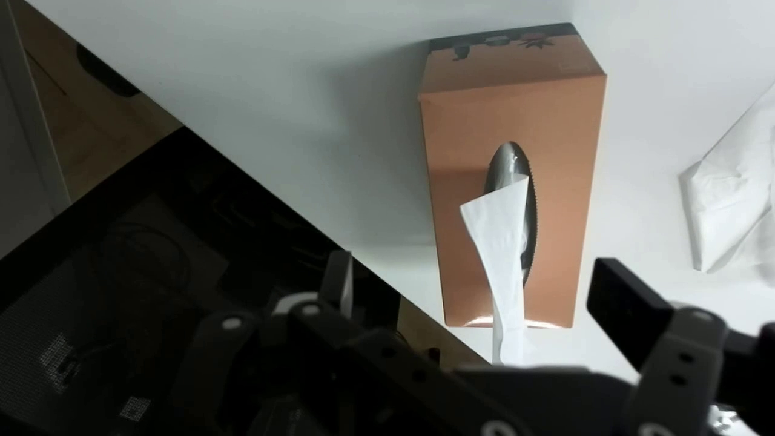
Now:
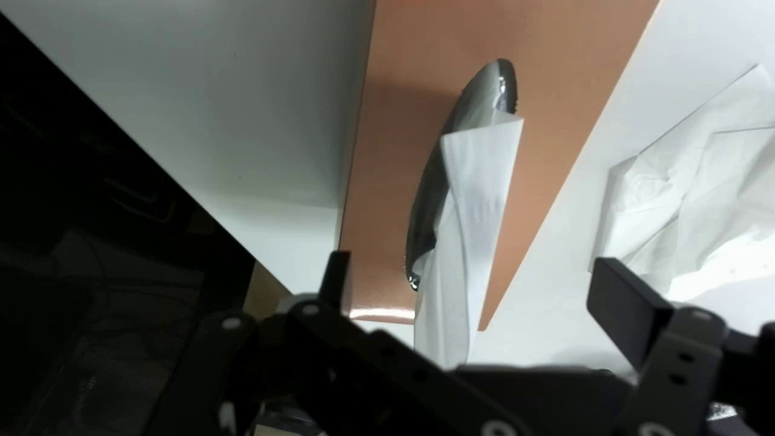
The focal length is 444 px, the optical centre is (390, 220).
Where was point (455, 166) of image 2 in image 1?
[472, 220]
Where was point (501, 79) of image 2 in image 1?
[512, 153]
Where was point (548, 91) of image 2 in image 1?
[549, 152]
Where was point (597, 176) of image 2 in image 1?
[668, 184]
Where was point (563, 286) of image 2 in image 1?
[673, 286]
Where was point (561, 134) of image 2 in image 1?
[571, 176]
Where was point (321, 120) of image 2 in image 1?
[423, 184]
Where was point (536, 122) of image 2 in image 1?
[548, 172]
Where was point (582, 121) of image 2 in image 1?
[583, 165]
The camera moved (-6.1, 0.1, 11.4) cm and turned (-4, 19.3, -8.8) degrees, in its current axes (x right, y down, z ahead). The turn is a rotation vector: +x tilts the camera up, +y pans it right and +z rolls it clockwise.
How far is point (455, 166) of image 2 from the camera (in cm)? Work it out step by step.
In image 1: (472, 220)
Lens distortion: small
Corrected for the turn = (472, 220) rotated by (4, -19.3, 8.8) degrees = (323, 190)
Disparity in x = 323 − 455 = -132 px
Pixels from centre = 323 − 390 = -67 px
Depth = (focal length × move right − pixels from centre × move ahead) ÷ disparity = (444 × (-6.1) − (-67) × 11.4) ÷ (-132) = (-2708.4 − (-763.8)) ÷ (-132) = -1944.6 ÷ (-132) = 14.7 cm
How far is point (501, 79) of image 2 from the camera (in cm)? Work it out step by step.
In image 1: (512, 153)
Lens distortion: small
Corrected for the turn = (512, 153) rotated by (4, -19.3, 8.8) degrees = (371, 132)
Disparity in x = 371 − 501 = -130 px
Pixels from centre = 371 − 390 = -19 px
Depth = (focal length × move right − pixels from centre × move ahead) ÷ disparity = (444 × (-6.1) − (-19) × 11.4) ÷ (-130) = (-2708.4 − (-216.6)) ÷ (-130) = -2491.8 ÷ (-130) = 19.2 cm
